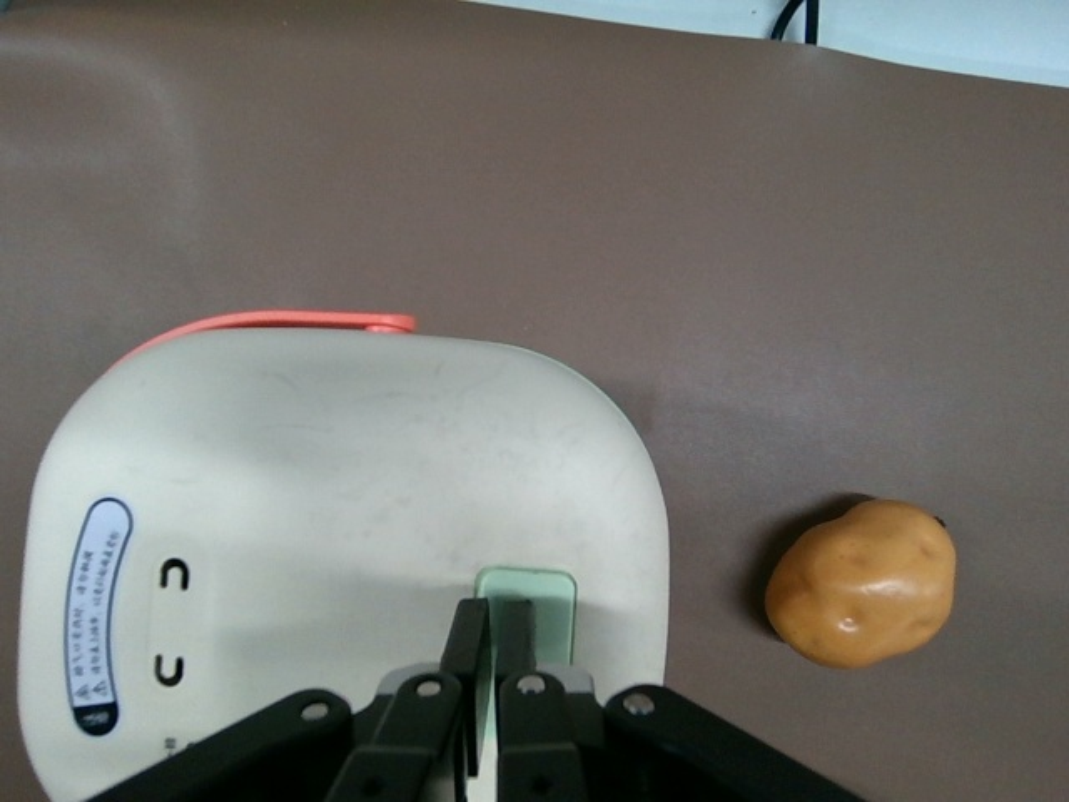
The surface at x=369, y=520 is 183 millimetres above the tabletop.
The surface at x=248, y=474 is 184 millimetres above the tabletop.
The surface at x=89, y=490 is 187 millimetres above the tabletop.
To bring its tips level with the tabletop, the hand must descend 201 millimetres.
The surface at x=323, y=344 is 171 millimetres above the tabletop.
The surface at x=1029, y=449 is 0 millimetres above the tabletop.
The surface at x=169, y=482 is 186 millimetres above the tabletop.
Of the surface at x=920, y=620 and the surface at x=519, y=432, the surface at x=920, y=620 is lower.
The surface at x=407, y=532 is 182 millimetres above the tabletop.
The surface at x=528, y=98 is 0 millimetres above the tabletop.
